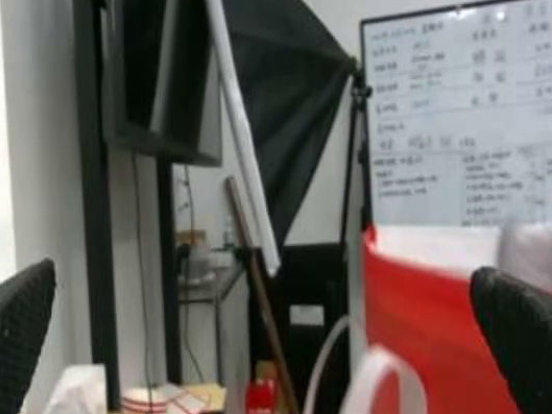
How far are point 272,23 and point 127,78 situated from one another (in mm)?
628

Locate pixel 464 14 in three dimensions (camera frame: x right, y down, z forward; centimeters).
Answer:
(82.3, -63.5, 238.9)

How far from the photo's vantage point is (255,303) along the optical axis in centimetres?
274.6

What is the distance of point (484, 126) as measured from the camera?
240.1cm

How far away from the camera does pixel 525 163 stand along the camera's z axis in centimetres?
240.0

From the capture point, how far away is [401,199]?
2.436 metres

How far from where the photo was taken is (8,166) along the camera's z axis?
0.767 m

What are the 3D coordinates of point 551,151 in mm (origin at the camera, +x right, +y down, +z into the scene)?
(1204, -177, 2393)

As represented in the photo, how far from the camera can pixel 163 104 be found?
0.927 m

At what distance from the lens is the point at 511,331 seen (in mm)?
111

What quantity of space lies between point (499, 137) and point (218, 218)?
133.8 centimetres

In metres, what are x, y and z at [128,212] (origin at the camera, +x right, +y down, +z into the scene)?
(-0.324, 0.009, 1.080)

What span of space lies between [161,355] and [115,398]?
0.499 m

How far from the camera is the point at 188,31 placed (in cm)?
113.7

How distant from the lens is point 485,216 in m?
2.448

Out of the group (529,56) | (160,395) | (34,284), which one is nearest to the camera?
(34,284)

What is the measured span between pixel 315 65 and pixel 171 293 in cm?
60.6

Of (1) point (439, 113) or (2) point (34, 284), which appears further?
(1) point (439, 113)

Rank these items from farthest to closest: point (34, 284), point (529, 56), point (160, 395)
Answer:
1. point (529, 56)
2. point (160, 395)
3. point (34, 284)

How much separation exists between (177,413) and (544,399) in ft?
3.988

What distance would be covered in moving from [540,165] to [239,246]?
4.572 ft

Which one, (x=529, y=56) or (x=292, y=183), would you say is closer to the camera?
(x=292, y=183)

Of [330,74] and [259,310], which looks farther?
[259,310]
